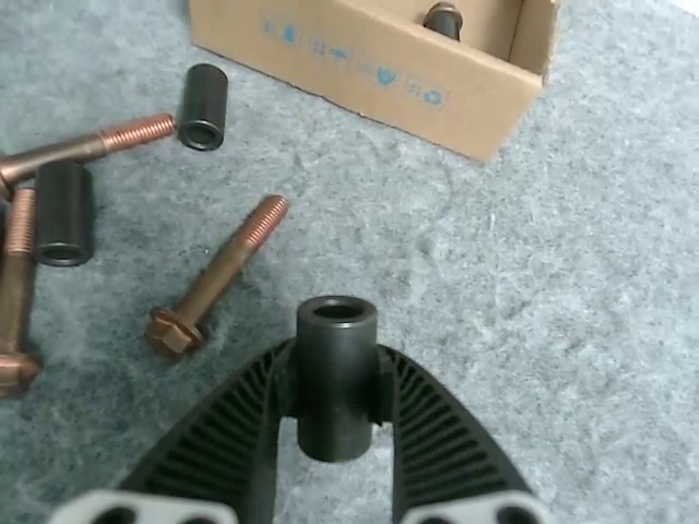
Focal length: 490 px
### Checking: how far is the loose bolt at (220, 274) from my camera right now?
About 17.4 cm.

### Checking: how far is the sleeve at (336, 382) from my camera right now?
About 11.7 cm.

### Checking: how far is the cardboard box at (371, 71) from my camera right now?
About 21.0 cm.

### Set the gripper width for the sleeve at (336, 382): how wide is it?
About 2.0 cm.

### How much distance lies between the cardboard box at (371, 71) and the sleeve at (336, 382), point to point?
About 14.5 cm.

